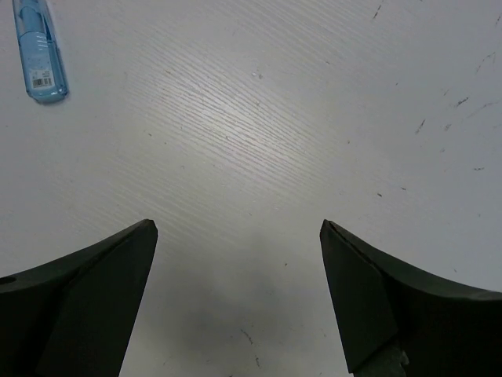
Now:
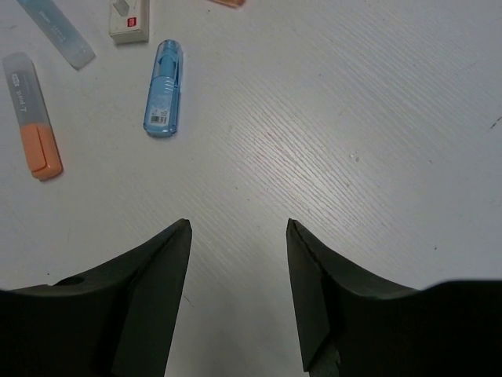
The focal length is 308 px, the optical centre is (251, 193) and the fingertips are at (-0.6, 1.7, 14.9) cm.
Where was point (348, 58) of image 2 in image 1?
out of view
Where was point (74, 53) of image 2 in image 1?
out of view
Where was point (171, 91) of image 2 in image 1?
[46, 48]
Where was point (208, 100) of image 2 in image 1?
[92, 50]
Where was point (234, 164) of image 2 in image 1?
[141, 111]
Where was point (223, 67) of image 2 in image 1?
[98, 10]
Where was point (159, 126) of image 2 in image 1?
[46, 90]
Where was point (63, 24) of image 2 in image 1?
out of view
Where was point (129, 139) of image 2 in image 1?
[16, 112]
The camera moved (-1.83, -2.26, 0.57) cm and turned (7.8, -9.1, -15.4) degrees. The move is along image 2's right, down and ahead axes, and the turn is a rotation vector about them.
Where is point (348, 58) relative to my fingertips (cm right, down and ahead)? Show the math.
Match in image 1: out of view, so can't triangulate
Depth ~ 26.1 cm
Right of the camera = (x - centre x) * depth / focal length = (348 - 251) * 26.1 / 308 = 8.2 cm
Down from the camera = (y - centre y) * depth / focal length = (58 - 193) * 26.1 / 308 = -11.4 cm
From the fingertips = (right, down, depth) - fingertips = (8.2, -11.4, 26.1) - (-0.6, 1.7, 14.9) = (8.8, -13.1, 11.2) cm
Would the fingertips close on that exact spot? no
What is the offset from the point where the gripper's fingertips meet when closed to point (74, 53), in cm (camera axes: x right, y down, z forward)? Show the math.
Match in image 1: out of view, so can't triangulate
Depth ~ 27.0 cm
Right of the camera ~ -15.7 cm
Down from the camera ~ -12.4 cm
From the fingertips = (right, down, depth) - fingertips = (-15.7, -12.4, 27.0) - (-0.6, 1.7, 14.9) = (-15.1, -14.1, 12.1) cm
Would the fingertips close on that exact spot? no
